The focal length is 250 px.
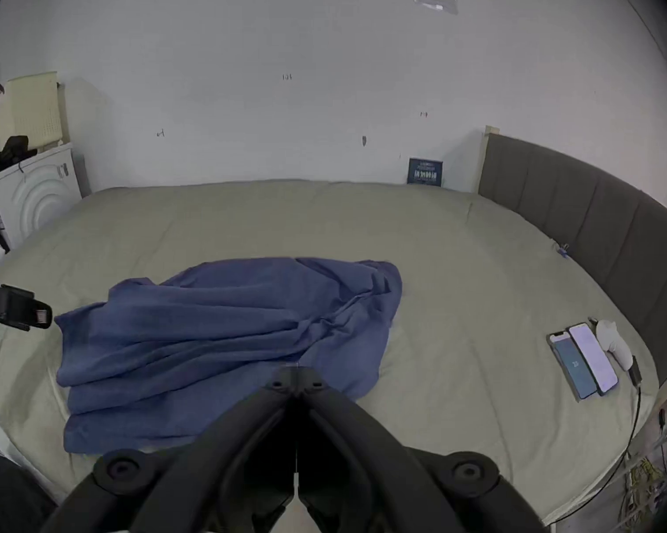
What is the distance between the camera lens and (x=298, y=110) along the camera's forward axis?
0.923 m

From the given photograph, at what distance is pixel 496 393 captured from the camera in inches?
10.42

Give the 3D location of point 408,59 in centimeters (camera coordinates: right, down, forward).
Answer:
(35.6, -87.8, 81.4)

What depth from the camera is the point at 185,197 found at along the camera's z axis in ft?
2.655

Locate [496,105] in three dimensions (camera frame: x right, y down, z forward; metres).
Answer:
(0.838, -0.774, 0.908)

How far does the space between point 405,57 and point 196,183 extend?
1.137 meters

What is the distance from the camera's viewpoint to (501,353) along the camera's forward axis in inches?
12.49

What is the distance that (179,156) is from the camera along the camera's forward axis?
0.969 m

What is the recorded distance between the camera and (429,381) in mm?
285

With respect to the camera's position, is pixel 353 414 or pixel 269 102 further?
pixel 269 102

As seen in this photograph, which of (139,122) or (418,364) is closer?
(418,364)

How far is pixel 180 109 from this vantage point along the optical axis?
0.847m

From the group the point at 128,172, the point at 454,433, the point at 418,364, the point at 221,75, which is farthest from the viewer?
the point at 128,172

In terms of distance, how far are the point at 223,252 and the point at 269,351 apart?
308 millimetres

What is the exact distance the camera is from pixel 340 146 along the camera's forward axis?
3.357 feet

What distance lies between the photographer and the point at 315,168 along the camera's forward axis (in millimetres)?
1069

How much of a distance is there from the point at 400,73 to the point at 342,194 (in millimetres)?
628

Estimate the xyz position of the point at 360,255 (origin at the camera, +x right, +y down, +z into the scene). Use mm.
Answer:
(55, -21, 514)

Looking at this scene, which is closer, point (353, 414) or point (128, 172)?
point (353, 414)

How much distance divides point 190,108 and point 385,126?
0.884 m

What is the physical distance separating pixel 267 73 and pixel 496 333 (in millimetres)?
1154

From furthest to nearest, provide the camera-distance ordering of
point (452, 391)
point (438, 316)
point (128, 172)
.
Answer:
point (128, 172) > point (438, 316) > point (452, 391)

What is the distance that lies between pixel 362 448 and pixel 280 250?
1.564 ft
